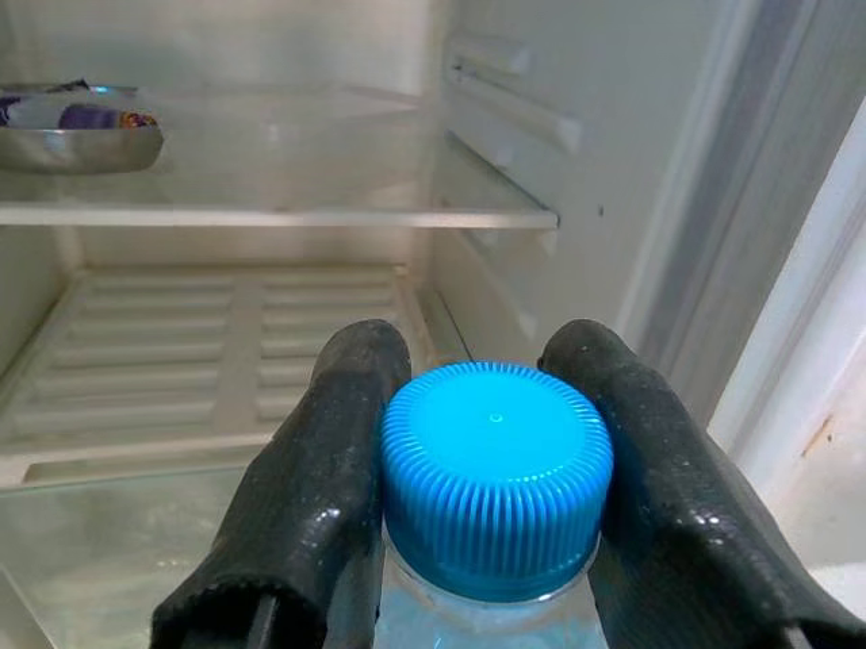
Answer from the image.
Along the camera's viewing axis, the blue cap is 6.6 cm out.
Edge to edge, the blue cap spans 2.7 cm.
